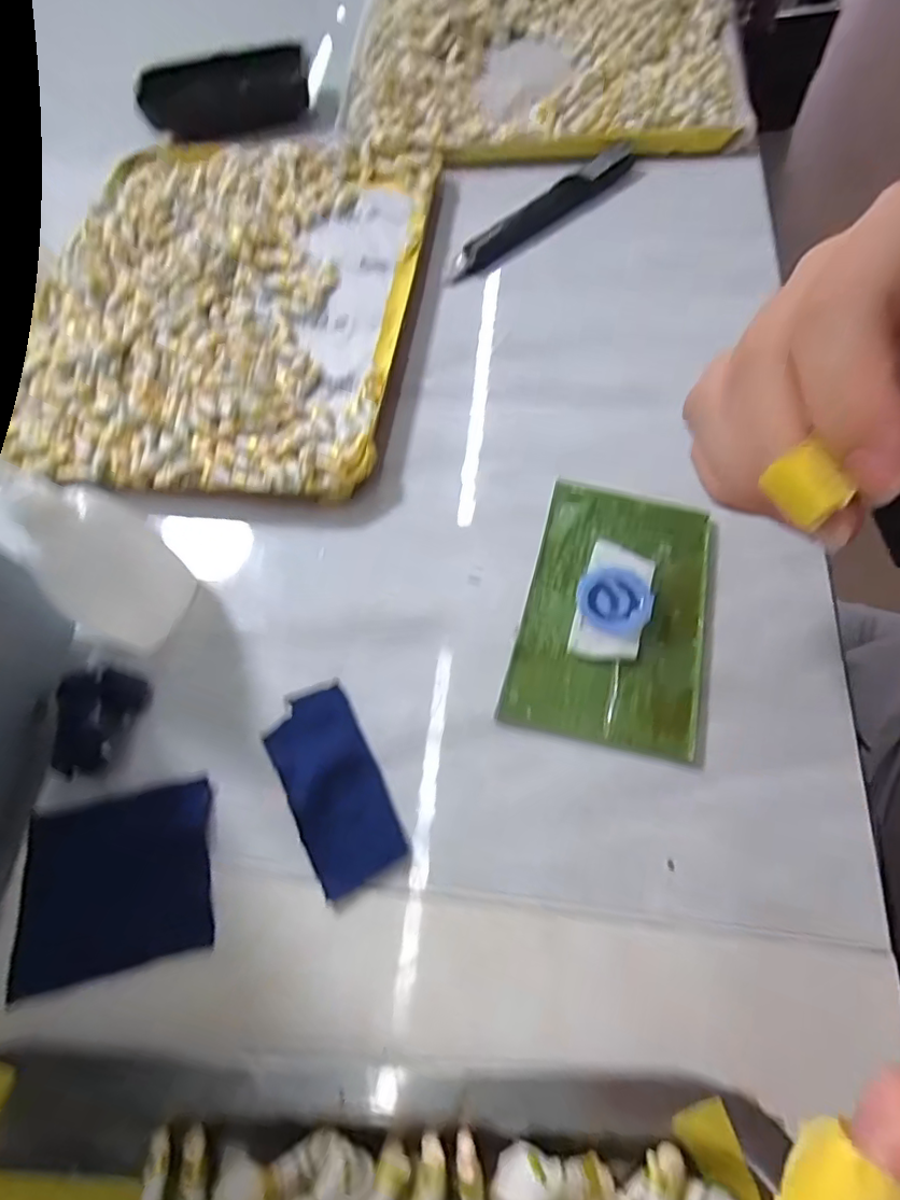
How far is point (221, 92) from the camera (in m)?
0.39
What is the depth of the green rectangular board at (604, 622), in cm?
23.3
